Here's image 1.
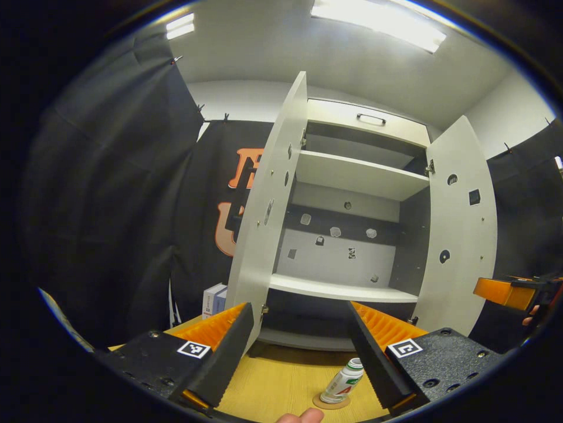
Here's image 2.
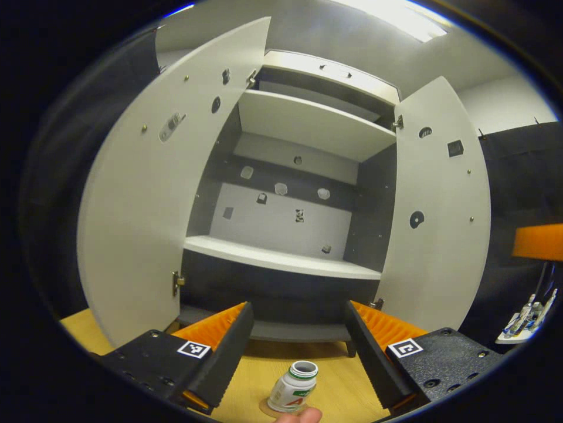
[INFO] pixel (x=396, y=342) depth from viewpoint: 6.5 centimeters
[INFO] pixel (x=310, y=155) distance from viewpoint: 64.8 centimeters
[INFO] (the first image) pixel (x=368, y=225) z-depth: 70.2 centimeters
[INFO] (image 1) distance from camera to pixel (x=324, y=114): 56.6 centimeters
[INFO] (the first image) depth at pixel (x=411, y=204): 59.9 centimeters
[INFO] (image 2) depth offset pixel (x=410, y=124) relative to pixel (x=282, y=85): -13.7 centimeters
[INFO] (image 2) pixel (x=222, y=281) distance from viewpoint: 53.1 centimeters
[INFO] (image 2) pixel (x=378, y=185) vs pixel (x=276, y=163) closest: pixel (x=378, y=185)
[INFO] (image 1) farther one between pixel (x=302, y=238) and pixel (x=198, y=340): pixel (x=302, y=238)
